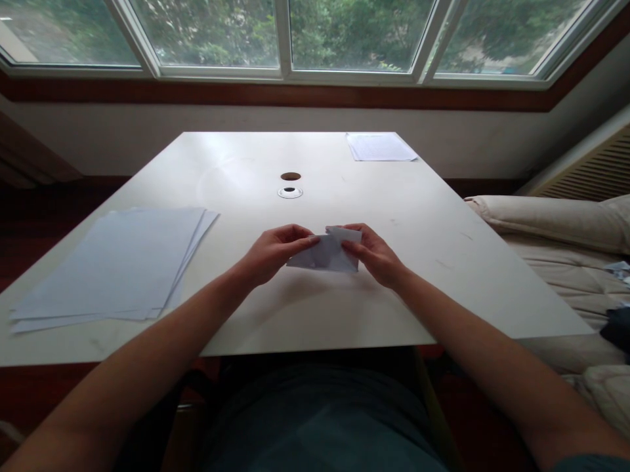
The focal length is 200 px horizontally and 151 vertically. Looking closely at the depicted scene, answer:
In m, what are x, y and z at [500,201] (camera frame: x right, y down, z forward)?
(0.836, -0.204, 0.920)

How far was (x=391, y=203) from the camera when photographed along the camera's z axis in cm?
52.0

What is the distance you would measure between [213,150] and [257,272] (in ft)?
2.394

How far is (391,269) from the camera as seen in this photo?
267 mm

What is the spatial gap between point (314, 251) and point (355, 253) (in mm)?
80

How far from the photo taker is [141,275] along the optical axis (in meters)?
0.353

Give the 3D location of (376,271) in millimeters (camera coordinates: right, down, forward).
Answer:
(81, 63, 270)

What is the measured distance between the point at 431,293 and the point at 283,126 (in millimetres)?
1609

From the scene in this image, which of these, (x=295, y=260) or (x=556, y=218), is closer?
(x=295, y=260)

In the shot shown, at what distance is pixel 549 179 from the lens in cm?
142.4

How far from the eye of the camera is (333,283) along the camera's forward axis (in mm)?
338

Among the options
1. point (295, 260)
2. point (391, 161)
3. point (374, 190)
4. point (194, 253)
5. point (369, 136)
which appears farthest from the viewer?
point (369, 136)

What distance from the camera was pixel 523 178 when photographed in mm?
1814

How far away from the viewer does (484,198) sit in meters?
0.947

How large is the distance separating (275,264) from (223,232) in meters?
0.209

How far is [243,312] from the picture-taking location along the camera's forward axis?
1.003 feet

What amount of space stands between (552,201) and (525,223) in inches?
7.37

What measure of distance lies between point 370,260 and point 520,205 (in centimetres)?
107.2

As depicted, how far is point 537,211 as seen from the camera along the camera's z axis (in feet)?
2.911

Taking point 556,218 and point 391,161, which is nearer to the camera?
point 391,161

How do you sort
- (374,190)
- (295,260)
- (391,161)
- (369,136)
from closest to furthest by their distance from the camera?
1. (295,260)
2. (374,190)
3. (391,161)
4. (369,136)

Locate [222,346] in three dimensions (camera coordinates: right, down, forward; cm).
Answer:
(-12.9, 20.5, 28.7)

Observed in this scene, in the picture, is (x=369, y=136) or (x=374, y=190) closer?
(x=374, y=190)
